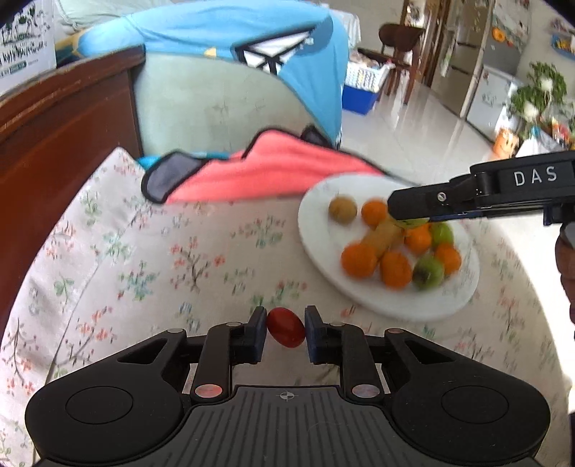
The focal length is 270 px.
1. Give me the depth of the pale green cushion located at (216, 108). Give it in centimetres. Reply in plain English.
The camera sees the pale green cushion located at (216, 108) at a depth of 33.8 centimeters.
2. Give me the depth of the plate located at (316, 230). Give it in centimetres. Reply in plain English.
The camera sees the plate located at (316, 230) at a depth of 25.1 centimeters.
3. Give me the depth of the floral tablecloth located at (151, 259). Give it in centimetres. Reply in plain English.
The camera sees the floral tablecloth located at (151, 259) at a depth of 22.3 centimeters.
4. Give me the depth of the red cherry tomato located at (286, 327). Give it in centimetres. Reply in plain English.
The camera sees the red cherry tomato located at (286, 327) at a depth of 13.5 centimeters.
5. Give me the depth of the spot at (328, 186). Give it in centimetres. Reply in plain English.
The camera sees the spot at (328, 186) at a depth of 30.0 centimeters.
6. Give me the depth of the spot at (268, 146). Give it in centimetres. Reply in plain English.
The camera sees the spot at (268, 146) at a depth of 31.7 centimeters.
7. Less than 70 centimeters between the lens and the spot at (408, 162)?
no
